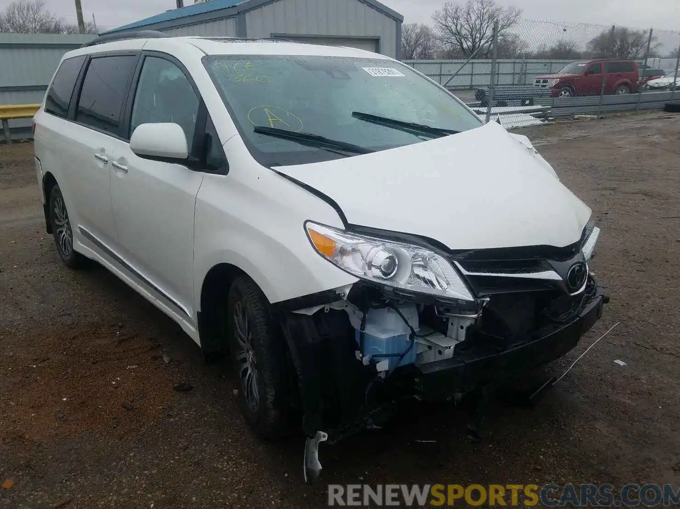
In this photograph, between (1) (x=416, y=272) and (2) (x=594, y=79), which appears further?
(2) (x=594, y=79)

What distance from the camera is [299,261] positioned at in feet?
7.92

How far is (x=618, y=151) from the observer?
451 inches

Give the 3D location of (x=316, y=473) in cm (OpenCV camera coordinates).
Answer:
(-10, 91, 250)

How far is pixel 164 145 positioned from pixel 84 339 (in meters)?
1.81

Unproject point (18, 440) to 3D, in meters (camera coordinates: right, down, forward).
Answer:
(-1.62, 0.93, 3.01)

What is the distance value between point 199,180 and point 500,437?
6.53 feet

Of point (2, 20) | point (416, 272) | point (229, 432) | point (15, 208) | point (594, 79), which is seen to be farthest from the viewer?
point (2, 20)

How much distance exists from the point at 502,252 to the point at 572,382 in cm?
139

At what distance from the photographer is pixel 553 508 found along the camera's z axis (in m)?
2.50

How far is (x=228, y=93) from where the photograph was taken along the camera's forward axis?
3.13 m

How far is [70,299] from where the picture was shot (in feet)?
15.8

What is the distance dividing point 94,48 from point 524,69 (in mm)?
18117

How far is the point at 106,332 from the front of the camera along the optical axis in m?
4.22

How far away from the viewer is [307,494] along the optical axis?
8.55 feet

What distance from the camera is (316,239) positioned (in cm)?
243

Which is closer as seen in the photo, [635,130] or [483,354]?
[483,354]

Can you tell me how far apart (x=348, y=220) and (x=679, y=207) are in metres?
6.19

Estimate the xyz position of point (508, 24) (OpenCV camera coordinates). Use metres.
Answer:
(4.47, -6.13, 15.92)

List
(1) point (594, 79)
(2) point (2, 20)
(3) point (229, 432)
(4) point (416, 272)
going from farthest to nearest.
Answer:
(2) point (2, 20) > (1) point (594, 79) > (3) point (229, 432) > (4) point (416, 272)

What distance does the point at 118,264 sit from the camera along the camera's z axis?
4176mm

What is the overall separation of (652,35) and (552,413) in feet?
66.8

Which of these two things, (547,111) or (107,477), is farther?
(547,111)
